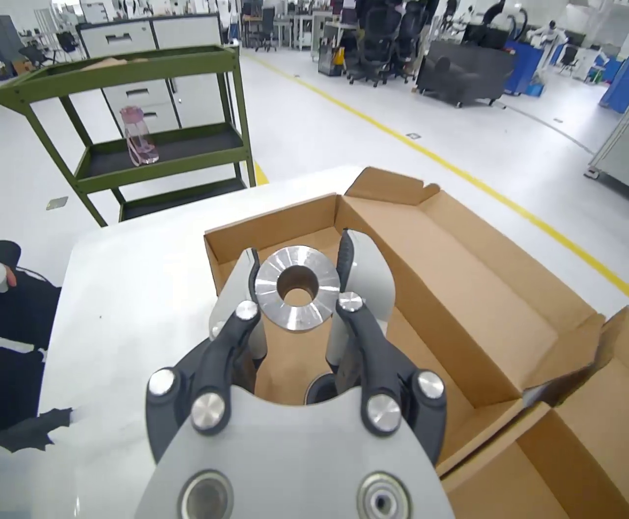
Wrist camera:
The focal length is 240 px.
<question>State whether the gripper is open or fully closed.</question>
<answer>The gripper is partly open, with its fingers on either side of a metal ring.</answer>
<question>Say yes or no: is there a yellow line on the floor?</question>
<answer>Yes, a yellow line runs across the floor.</answer>
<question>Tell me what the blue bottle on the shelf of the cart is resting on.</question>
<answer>The bottle is pink rather than blue, and it is resting on the dark surface of the cart's middle shelf.</answer>
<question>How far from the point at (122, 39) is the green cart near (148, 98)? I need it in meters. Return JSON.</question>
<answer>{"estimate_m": 0.32}</answer>
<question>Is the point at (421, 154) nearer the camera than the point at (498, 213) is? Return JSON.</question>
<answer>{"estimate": false}</answer>
